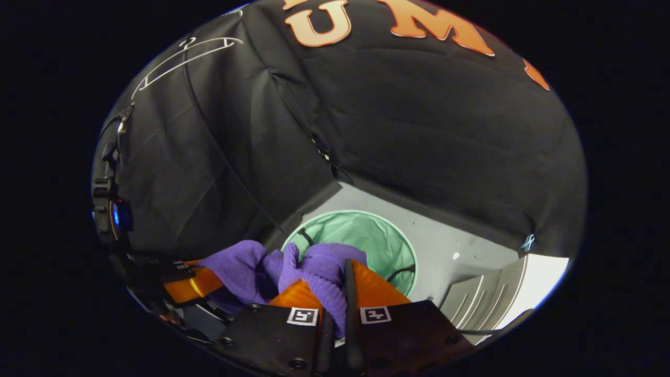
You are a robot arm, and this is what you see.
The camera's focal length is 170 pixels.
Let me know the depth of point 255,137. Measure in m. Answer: 0.780 meters
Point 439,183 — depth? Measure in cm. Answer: 72.5 centimeters
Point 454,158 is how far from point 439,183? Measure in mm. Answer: 184 millimeters
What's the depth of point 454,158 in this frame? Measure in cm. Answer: 58.1 centimeters
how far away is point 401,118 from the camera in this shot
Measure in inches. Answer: 23.4 inches
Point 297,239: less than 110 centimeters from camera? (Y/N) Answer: Y
